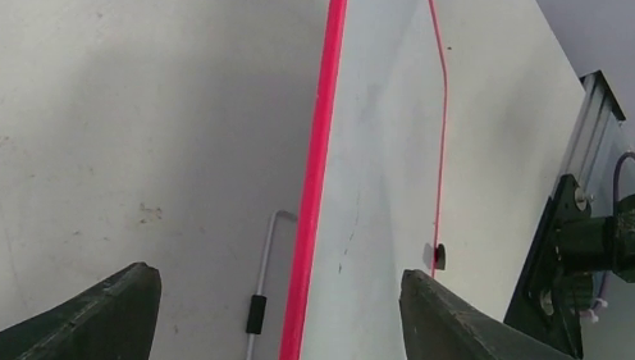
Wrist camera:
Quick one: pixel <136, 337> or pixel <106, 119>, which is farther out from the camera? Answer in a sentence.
Pixel <106, 119> is deeper.
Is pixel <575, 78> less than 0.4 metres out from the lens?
nope
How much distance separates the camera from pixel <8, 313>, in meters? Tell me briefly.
Roughly 0.28 metres from the viewpoint.
